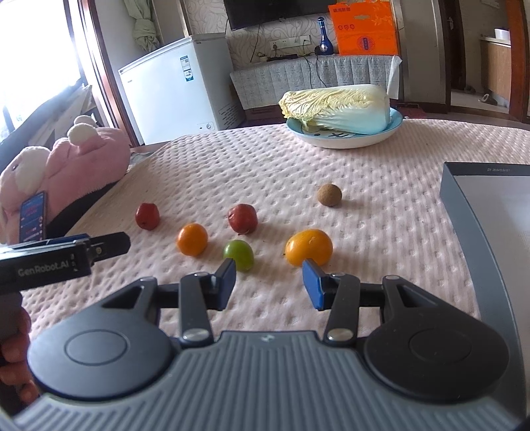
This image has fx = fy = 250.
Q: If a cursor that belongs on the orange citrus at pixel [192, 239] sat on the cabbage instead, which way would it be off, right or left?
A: right
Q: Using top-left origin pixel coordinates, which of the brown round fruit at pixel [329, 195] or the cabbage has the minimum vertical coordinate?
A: the cabbage
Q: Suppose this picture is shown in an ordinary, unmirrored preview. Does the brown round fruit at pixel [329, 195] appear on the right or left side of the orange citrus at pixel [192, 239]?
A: right
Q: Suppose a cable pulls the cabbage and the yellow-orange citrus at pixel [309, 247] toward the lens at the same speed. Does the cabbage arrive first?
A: no
